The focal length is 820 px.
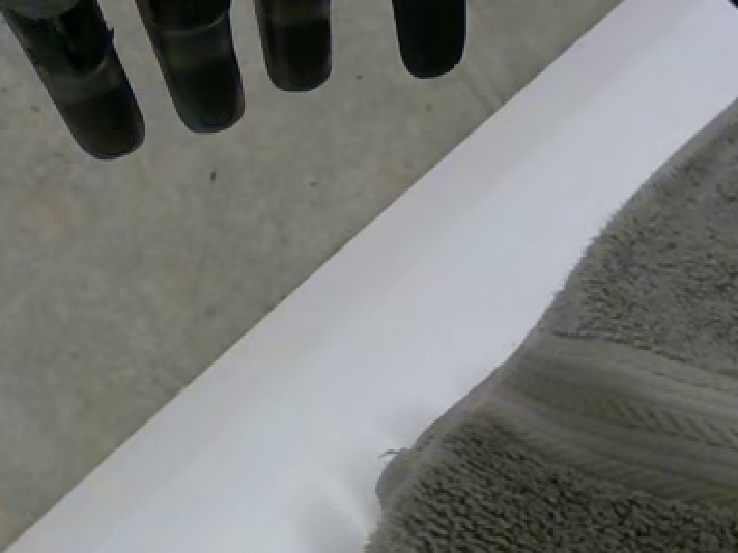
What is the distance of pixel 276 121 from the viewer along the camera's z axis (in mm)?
613

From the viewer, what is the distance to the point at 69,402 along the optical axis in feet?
1.929

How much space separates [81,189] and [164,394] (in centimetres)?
15.2

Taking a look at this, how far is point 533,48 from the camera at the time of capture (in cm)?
66.7

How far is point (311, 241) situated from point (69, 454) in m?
0.231

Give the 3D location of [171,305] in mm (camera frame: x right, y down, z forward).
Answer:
(-140, 22, 602)

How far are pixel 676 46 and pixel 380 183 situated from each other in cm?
23.5

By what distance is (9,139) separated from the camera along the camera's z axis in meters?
0.565

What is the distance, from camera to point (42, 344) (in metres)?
0.580

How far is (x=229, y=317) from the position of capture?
614mm

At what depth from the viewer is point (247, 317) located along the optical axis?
0.617m

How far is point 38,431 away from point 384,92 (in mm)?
350

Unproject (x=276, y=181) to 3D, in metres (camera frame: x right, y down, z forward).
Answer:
(-0.066, -0.068, 0.617)

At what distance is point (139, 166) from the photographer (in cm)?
58.9

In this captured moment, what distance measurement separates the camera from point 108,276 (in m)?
0.589

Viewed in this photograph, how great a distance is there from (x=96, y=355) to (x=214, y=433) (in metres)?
0.161

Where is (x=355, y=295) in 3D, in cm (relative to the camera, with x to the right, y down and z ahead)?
(-0.8, 1.3, 52.0)

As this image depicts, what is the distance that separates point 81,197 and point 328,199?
170 millimetres
